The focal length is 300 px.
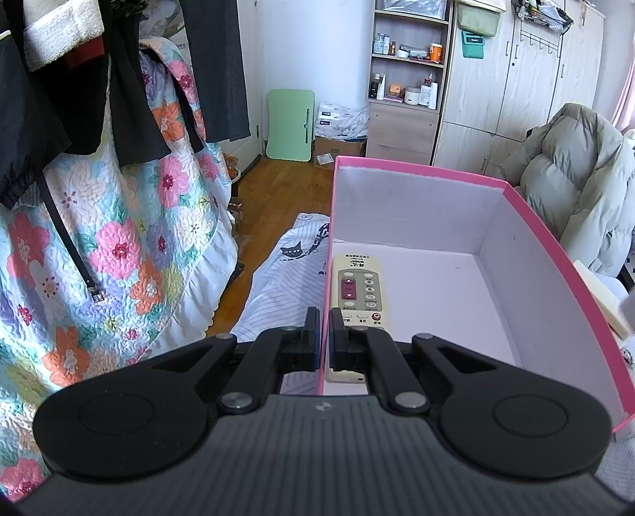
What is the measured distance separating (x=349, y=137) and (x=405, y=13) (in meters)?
0.971

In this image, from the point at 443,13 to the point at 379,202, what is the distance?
1.756 meters

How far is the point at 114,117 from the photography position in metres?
0.578

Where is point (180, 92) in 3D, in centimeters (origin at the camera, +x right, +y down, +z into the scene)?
(-44.0, -47.2, 76.2)

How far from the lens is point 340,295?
268 millimetres

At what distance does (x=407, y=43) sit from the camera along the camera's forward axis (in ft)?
5.211

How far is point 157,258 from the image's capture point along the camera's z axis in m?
0.810

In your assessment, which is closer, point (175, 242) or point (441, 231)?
point (441, 231)

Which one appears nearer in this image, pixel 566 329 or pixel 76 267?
pixel 566 329

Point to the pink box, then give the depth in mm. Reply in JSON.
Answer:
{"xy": [556, 258], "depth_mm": 200}

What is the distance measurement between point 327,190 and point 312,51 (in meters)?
1.051

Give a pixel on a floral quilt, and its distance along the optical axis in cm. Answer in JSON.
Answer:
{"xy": [119, 238], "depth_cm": 58.8}

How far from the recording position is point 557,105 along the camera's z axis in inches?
51.60

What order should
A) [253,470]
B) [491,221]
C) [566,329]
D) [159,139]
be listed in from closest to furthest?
[253,470]
[566,329]
[491,221]
[159,139]

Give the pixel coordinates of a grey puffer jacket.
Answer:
(576, 190)

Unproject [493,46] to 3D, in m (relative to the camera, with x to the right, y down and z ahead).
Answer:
(1.025, -1.177, 1.242)

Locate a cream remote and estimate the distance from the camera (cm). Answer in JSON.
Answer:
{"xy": [359, 285], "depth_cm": 27.8}

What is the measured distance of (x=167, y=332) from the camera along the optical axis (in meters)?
0.833

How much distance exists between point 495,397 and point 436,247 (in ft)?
1.025

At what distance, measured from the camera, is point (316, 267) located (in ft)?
1.046

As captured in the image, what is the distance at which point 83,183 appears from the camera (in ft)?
1.552
